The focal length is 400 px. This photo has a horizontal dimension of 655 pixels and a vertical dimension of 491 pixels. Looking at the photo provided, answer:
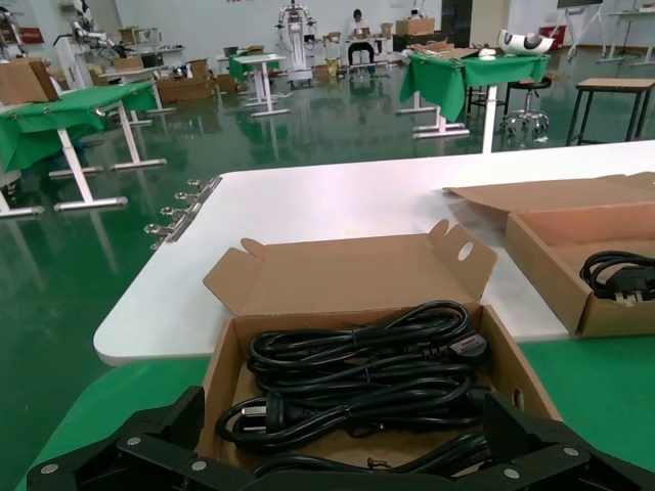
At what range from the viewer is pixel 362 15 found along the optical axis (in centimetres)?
661.8

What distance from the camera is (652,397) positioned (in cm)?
32.5

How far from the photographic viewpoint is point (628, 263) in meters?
0.461

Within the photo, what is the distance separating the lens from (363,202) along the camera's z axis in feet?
2.394

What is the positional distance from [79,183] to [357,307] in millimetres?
3409

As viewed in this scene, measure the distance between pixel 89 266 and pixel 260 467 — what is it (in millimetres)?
2505

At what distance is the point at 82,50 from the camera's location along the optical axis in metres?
5.204

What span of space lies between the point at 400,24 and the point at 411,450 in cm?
592.2

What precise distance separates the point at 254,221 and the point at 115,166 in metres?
3.940

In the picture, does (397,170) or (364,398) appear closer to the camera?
(364,398)

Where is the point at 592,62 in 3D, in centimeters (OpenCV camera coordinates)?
(393.1, -264.8, 583.3)

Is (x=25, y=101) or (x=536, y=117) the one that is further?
(x=536, y=117)

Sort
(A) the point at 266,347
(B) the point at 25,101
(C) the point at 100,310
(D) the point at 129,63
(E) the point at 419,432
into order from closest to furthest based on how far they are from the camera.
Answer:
1. (E) the point at 419,432
2. (A) the point at 266,347
3. (C) the point at 100,310
4. (B) the point at 25,101
5. (D) the point at 129,63

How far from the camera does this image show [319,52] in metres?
6.840

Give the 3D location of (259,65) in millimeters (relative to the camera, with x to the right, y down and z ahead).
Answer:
(-983, -2666, 6019)

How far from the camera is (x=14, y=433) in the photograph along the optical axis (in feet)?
4.514

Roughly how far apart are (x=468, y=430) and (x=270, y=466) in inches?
5.98

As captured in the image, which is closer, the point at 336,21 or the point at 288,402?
the point at 288,402

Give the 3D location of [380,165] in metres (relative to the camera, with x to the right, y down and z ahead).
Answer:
(0.125, -0.175, 0.903)

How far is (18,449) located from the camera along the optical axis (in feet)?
4.321

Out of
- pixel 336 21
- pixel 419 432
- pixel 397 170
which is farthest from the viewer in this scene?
pixel 336 21

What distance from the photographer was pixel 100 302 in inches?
79.87

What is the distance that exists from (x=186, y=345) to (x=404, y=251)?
0.956 ft
